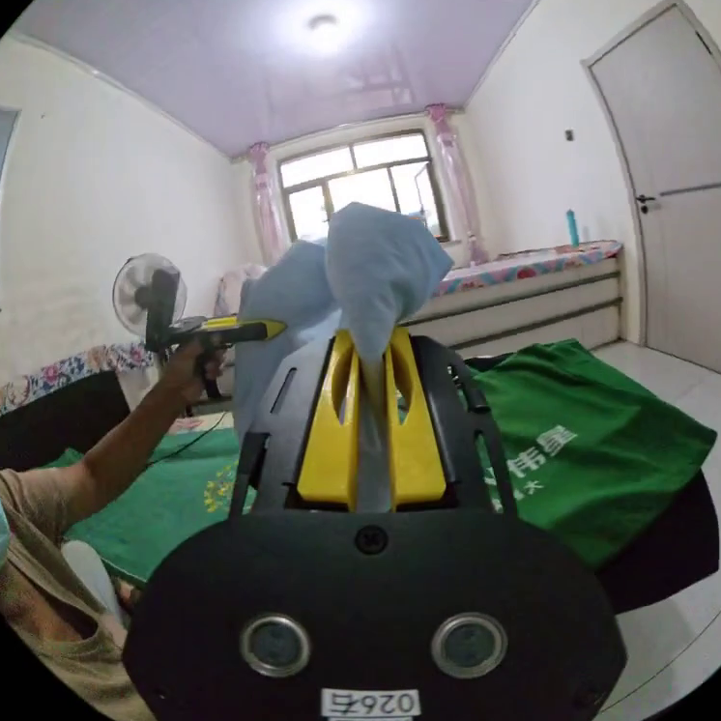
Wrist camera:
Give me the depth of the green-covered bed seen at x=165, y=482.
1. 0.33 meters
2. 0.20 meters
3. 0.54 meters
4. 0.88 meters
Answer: 4
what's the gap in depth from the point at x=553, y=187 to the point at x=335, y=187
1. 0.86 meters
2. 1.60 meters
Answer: 2
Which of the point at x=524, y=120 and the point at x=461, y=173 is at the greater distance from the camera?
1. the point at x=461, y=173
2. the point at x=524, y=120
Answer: 1
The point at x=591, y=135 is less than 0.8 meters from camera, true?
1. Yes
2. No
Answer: 2
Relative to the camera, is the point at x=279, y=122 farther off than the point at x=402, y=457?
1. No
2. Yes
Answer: 2
